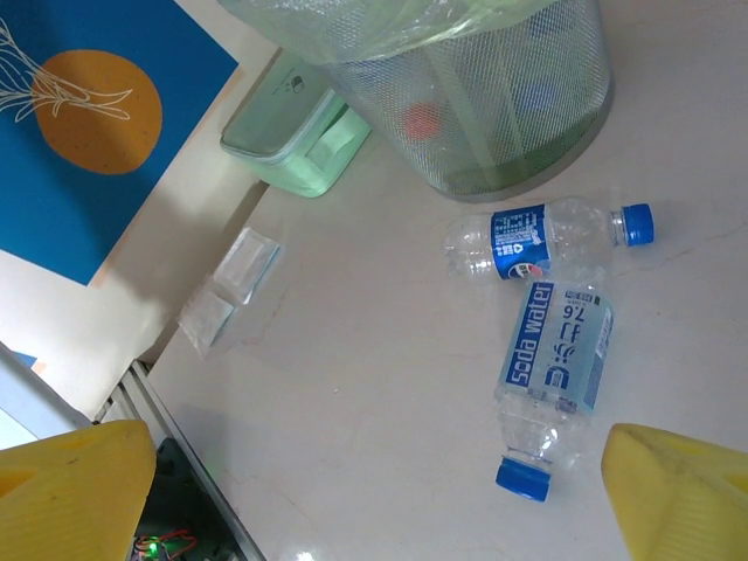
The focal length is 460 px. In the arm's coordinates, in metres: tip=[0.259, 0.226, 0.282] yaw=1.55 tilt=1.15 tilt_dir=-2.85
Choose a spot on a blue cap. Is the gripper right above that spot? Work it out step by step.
Blue cap: at (518, 478)
Going straight down, the gripper lands at: (624, 539)
Offset right in the picture ≈ -0.047 m
Offset up in the picture ≈ 0.033 m
Picture right, in the arm's axes = (cos(yaw), sin(yaw)) = (cos(1.55), sin(1.55)) = (0.021, 1.000)
Picture up, in the arm's axes = (-sin(yaw), cos(yaw)) = (-1.000, 0.021)
Move = offset right × picture right + offset up × picture up = -0.047 × (0.021, 1.000) + 0.033 × (-1.000, 0.021) = (-0.034, -0.046) m
Target = tip + move = (0.259, 0.226) + (-0.034, -0.046) = (0.225, 0.180) m
Distance to move = √((-0.034)² + (-0.046)²) = 0.057 m
Lined up (within 0.02 m)? 0.057 ≥ 0.02, so no
